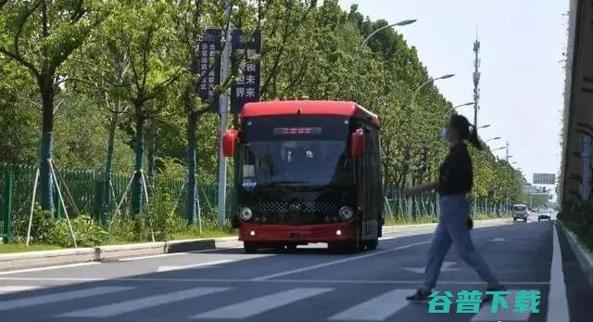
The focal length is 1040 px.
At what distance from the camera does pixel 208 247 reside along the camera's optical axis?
26.1m

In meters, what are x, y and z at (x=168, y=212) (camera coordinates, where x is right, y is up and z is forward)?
(-3.07, -1.24, 24.89)

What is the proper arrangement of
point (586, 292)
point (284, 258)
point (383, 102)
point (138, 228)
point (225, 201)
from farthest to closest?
point (383, 102) > point (225, 201) > point (138, 228) > point (284, 258) > point (586, 292)

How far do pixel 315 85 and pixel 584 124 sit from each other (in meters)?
13.6

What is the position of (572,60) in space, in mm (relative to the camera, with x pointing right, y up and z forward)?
(8343, 3029, 31516)

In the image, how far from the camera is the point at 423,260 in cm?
2070

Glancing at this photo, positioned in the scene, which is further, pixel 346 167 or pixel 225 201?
pixel 225 201

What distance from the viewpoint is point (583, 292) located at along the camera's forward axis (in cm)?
1302

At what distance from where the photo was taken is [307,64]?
124 ft

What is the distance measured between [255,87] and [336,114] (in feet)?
33.7

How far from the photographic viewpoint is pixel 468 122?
10578 millimetres

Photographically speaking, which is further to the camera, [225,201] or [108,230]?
[225,201]

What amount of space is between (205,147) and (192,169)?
103 feet

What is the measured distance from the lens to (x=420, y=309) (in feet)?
35.4

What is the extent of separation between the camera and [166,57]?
102ft

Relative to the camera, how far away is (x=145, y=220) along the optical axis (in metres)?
24.8

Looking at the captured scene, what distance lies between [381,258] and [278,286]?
7.53m

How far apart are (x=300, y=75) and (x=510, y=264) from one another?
2040 centimetres

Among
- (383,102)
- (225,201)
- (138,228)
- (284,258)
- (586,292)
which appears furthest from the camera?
(383,102)

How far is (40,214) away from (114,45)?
6.79 metres

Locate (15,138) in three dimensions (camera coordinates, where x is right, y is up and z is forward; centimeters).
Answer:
(-1227, 97, 4544)

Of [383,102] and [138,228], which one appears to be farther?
[383,102]

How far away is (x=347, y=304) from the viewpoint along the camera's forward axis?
37.4 feet
